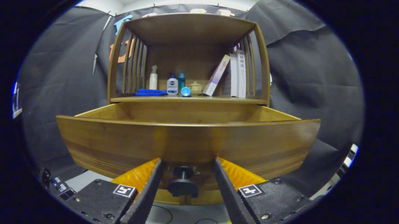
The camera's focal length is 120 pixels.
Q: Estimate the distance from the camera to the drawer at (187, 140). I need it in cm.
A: The camera is 13.9cm from the drawer at (187, 140).
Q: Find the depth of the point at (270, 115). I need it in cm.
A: 30.8cm or so.
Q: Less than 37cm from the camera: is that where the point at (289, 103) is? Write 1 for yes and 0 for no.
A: 0
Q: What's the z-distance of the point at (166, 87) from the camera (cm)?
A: It's roughly 67.2cm from the lens.
